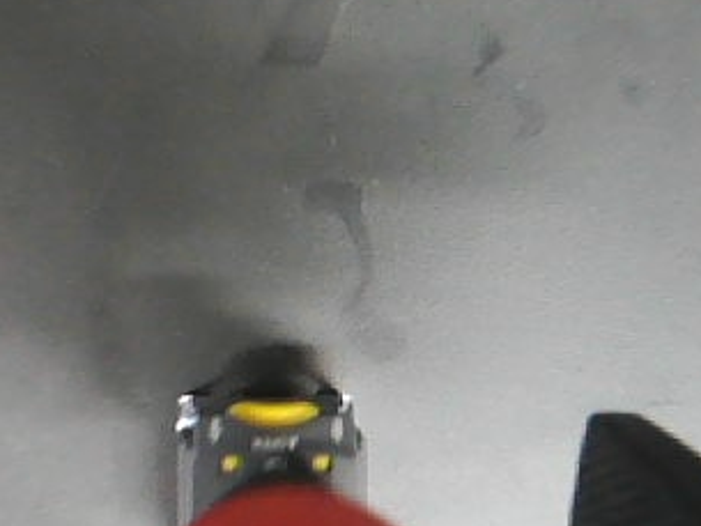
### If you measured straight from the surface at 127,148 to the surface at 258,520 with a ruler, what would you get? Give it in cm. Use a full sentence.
Taking depth into account, the surface at 127,148 and the surface at 258,520 are 8.9 centimetres apart.

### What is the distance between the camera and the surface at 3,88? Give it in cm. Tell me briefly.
The scene depth at the surface at 3,88 is 19.4 centimetres.

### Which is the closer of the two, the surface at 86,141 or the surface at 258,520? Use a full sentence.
Of the surface at 258,520 and the surface at 86,141, the one nearer the lens is the surface at 258,520.

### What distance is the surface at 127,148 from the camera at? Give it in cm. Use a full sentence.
Judging by eye, the surface at 127,148 is 19.8 centimetres from the camera.

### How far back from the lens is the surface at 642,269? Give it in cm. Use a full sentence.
The distance between the lens and the surface at 642,269 is 21.3 centimetres.

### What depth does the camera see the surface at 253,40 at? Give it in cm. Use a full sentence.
Along the camera's viewing axis, the surface at 253,40 is 20.0 centimetres out.

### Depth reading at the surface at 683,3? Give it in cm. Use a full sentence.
From the viewpoint of this photo, the surface at 683,3 is 21.1 centimetres away.

